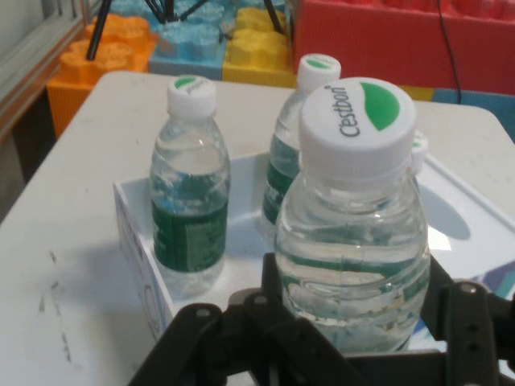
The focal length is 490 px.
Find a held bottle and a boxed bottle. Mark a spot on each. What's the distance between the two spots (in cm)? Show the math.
Held bottle: pixel (354, 233), depth: about 14.4 cm
Boxed bottle: pixel (188, 193), depth: about 34.5 cm
Gap in the image plane: about 7.9 cm
Depth gap = 34.5 - 14.4 = 20.1 cm
Straight-line distance = sqrt(gap in the image plane^2 + depth gap^2) = sqrt(7.9^2 + 20.1^2) = 21.6 cm
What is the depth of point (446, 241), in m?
0.399
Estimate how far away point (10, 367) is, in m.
0.353
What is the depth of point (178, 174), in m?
0.338
